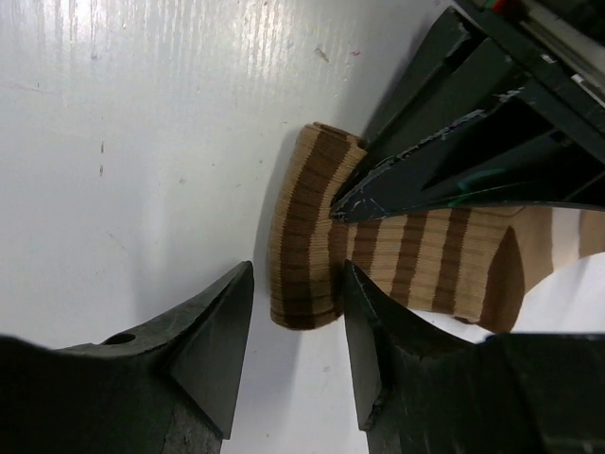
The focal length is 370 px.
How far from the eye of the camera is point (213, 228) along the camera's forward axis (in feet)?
0.49

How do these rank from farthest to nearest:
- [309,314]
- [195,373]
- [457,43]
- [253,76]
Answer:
[309,314] > [253,76] > [457,43] > [195,373]

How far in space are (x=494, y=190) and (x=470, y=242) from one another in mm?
49

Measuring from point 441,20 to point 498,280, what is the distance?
0.13 meters

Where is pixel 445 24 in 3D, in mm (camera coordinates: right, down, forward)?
(46, -68, 125)

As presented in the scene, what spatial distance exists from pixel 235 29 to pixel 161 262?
0.09 meters

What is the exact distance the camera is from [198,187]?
0.14m

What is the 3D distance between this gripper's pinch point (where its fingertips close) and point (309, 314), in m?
0.02

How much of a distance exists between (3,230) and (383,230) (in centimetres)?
14.6

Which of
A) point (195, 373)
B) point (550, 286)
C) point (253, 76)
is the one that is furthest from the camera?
point (550, 286)

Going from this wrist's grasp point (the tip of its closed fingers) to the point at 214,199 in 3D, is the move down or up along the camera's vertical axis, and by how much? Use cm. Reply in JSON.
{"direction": "up", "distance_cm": 2.9}

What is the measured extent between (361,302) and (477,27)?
0.09 m

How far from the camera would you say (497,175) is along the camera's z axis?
5.39 inches

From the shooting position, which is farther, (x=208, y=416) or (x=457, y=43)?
(x=457, y=43)

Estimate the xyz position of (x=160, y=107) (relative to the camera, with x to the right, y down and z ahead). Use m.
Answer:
(-0.054, -0.042, 0.132)

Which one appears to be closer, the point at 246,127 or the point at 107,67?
the point at 107,67

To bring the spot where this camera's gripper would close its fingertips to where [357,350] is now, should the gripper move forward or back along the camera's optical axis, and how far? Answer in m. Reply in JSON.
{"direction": "back", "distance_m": 0.043}

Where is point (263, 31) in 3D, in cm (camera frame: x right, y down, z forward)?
(-1.7, -7.2, 13.7)

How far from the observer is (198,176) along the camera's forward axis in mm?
143

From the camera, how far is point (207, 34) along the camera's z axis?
131mm

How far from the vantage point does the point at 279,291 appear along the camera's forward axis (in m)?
0.16

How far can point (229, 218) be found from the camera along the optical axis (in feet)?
0.50

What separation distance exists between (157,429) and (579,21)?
128 millimetres

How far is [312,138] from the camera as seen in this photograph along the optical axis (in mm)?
146

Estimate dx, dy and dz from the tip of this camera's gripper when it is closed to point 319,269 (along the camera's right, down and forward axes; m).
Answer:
(0.009, 0.000, 0.010)

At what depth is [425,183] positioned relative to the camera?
139mm

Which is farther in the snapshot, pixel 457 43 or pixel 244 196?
pixel 244 196
